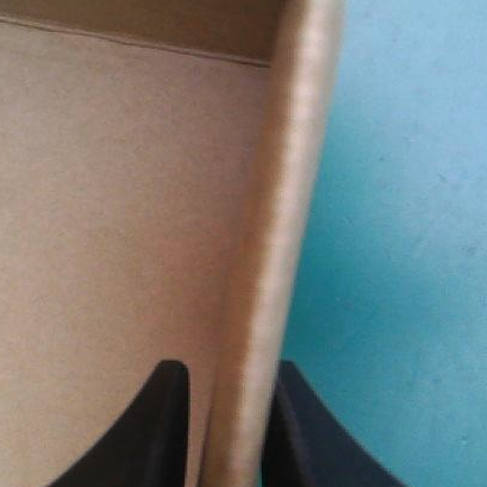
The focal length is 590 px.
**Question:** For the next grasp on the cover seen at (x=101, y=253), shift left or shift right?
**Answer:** Relative to my fingers, the cover seen at (x=101, y=253) is on my left.

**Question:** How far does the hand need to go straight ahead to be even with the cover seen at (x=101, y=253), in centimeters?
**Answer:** Moving straight along its axis, the tool tip reaches the level of the cover seen at (x=101, y=253) after 4.1 cm.

